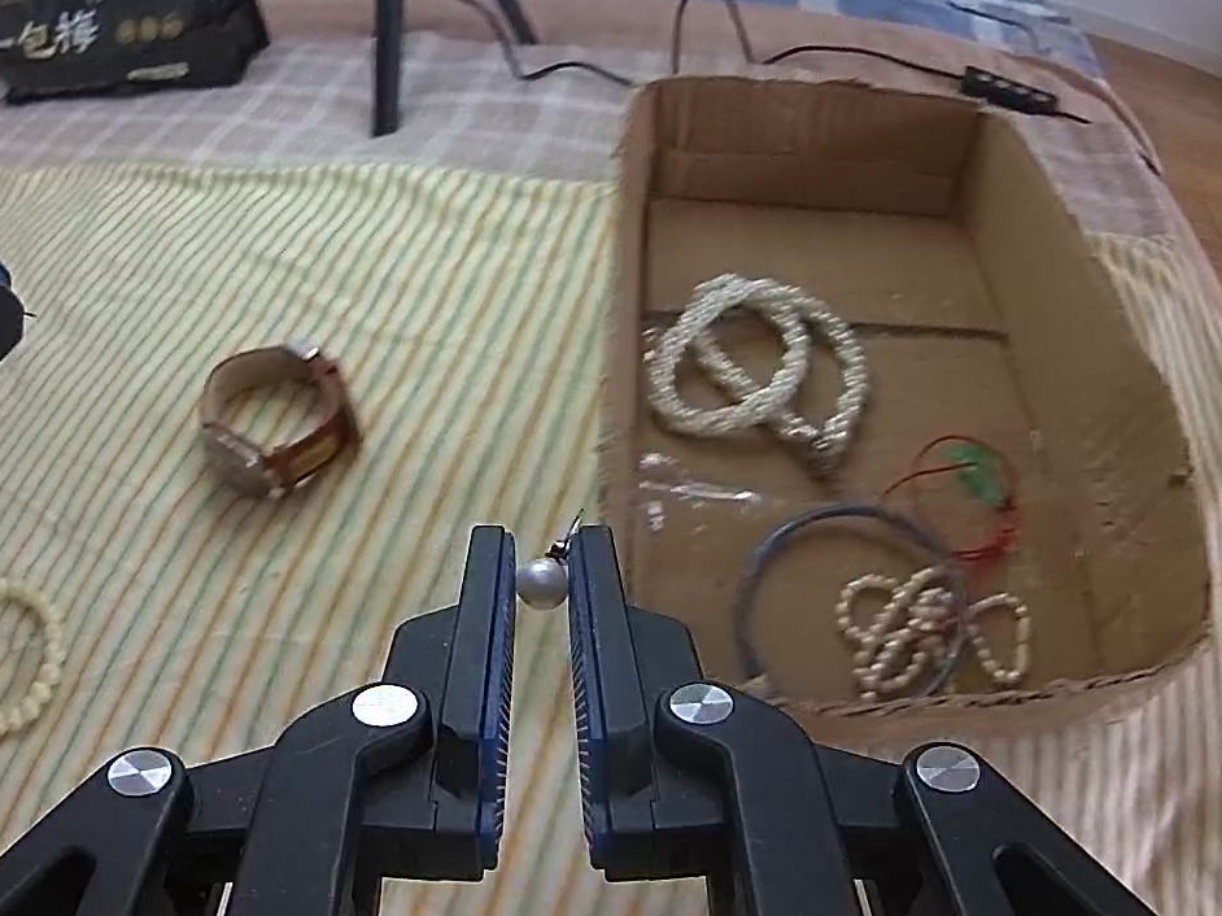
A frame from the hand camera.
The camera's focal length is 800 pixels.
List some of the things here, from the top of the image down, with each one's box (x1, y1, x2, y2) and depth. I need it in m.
1. cardboard box: [601, 78, 1210, 745]; 0.299 m
2. brown wristwatch: [198, 341, 359, 500]; 0.254 m
3. red string bracelet: [880, 432, 1022, 566]; 0.230 m

